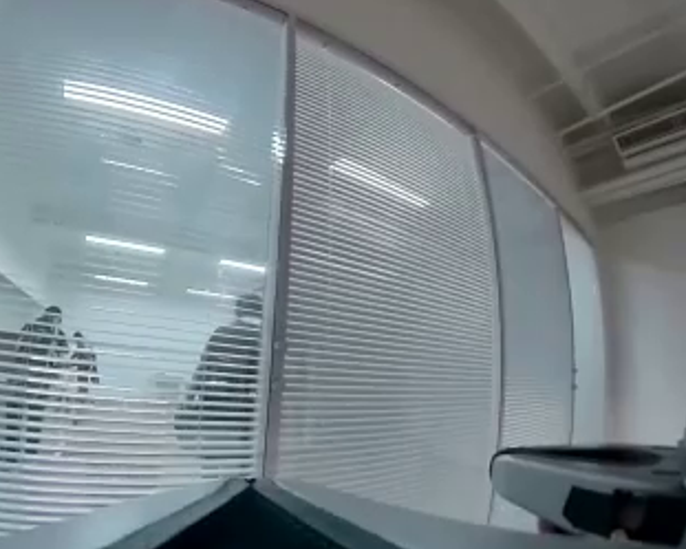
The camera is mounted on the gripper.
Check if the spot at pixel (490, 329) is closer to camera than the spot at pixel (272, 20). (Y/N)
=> N
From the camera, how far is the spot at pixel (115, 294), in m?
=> 0.545
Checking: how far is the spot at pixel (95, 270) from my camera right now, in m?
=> 0.530
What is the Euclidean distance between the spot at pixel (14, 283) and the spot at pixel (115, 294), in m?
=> 0.201
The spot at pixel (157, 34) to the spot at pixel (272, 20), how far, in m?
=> 0.437
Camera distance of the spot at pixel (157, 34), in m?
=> 0.750
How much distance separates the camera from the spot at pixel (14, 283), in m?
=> 0.421
